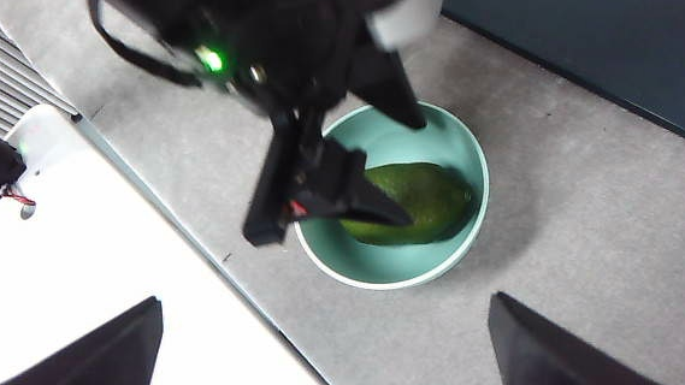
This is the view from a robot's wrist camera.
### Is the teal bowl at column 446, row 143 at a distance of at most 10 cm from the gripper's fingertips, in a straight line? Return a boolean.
False

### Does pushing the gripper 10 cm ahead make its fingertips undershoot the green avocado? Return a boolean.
True

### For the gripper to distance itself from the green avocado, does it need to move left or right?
left

